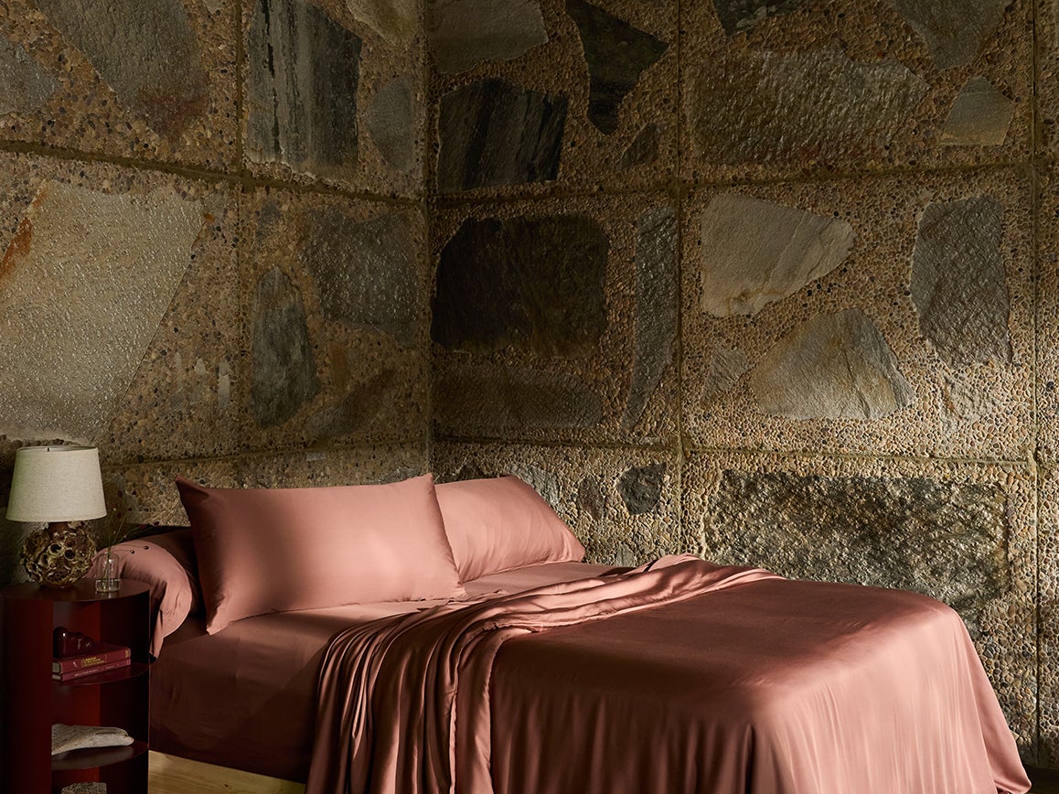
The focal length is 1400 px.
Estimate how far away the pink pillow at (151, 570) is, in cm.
395.5
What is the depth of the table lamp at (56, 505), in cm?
375.4
